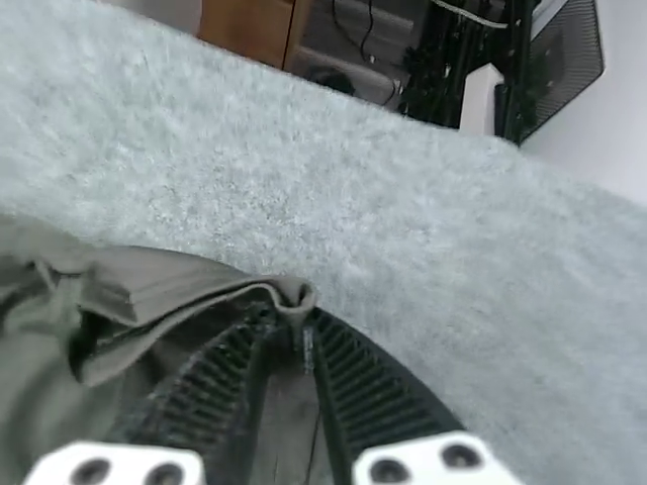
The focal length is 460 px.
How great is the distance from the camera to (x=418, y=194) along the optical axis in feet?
0.864

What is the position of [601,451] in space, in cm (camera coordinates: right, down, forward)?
(14.5, 11.0, 23.5)

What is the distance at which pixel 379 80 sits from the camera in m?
1.239

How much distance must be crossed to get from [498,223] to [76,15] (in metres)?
0.271

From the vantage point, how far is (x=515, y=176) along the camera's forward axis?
279mm

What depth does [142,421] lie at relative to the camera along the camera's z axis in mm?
84

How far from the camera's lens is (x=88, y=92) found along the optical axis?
0.251m

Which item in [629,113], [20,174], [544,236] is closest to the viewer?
[20,174]

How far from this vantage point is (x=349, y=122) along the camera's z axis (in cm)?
27.3

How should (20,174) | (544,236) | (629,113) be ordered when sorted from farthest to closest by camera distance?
(629,113) > (544,236) > (20,174)

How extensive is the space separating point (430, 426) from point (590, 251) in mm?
232

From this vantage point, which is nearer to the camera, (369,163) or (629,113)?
(369,163)

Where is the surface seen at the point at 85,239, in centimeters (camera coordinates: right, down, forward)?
(-11.4, 0.2, 22.7)

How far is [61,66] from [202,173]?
0.326 ft

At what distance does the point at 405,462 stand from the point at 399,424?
0.013 m

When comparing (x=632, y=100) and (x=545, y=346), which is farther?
(x=632, y=100)

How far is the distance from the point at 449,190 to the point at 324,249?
8.4cm

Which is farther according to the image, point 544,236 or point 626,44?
point 626,44

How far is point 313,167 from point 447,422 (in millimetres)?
189

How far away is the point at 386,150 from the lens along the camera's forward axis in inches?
10.65

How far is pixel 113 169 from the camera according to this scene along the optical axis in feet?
0.785

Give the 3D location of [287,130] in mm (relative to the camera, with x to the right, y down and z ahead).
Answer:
(-17, -61, 264)

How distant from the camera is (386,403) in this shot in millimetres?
92
